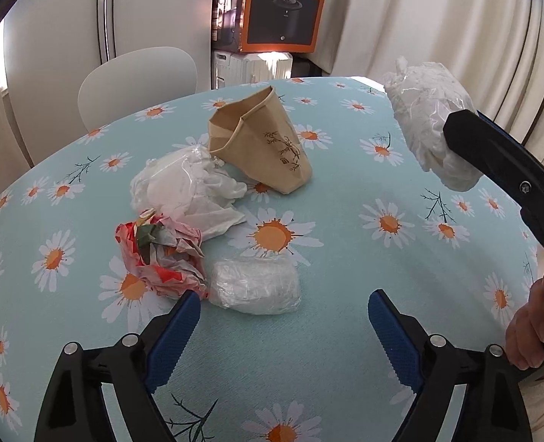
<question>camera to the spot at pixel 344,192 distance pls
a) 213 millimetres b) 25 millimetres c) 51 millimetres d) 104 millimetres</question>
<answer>a) 213 millimetres</answer>
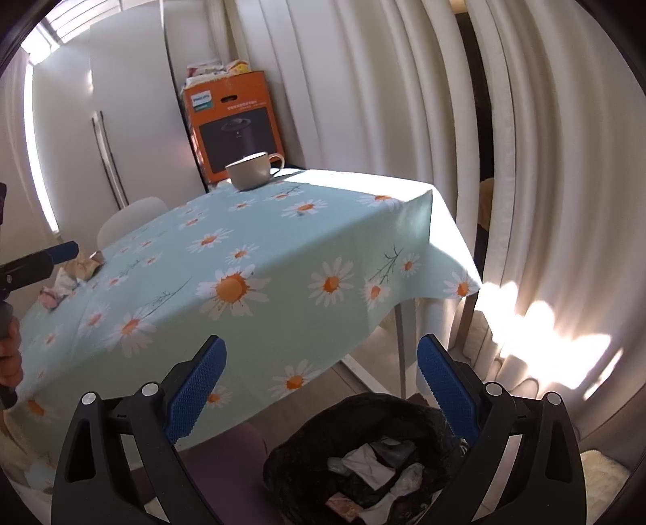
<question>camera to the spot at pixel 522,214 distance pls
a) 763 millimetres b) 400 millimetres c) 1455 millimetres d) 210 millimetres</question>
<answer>b) 400 millimetres</answer>
